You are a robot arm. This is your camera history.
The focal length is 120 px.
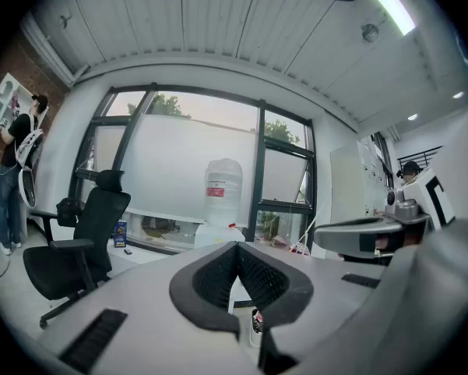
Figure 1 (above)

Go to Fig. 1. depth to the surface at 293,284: 0.04 m
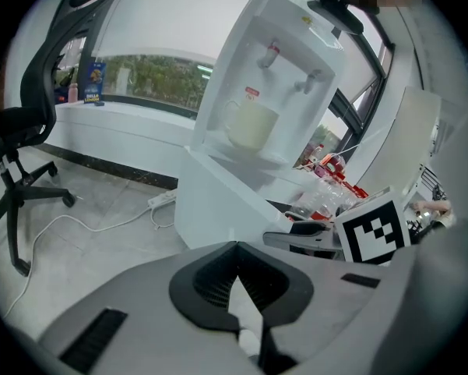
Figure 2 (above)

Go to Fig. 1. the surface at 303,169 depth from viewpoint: 1.61 m
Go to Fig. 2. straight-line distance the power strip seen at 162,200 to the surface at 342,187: 1.09 m
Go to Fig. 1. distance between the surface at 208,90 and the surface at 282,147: 1.34 m
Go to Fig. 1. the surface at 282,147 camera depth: 1.45 m
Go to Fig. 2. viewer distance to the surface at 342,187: 0.61 m
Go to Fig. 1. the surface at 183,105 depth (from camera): 1.35 m
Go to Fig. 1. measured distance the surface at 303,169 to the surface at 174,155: 1.79 m
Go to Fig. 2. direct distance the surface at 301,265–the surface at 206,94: 0.30 m
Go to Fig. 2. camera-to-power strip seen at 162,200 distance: 0.54 m
